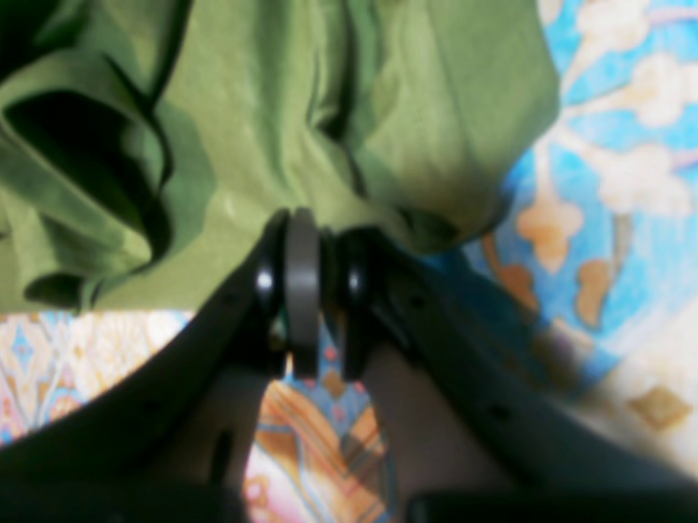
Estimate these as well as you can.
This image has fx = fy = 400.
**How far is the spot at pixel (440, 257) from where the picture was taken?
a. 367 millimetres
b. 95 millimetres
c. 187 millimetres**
b. 95 millimetres

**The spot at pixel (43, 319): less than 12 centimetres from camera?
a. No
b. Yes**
a. No

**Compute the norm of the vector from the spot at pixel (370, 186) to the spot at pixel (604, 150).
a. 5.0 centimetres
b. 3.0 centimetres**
a. 5.0 centimetres

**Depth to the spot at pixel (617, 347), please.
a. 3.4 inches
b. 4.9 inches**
a. 3.4 inches

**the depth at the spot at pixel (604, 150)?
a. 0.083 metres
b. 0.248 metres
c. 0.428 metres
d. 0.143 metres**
a. 0.083 metres

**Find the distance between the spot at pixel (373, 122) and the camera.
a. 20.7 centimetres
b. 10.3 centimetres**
b. 10.3 centimetres

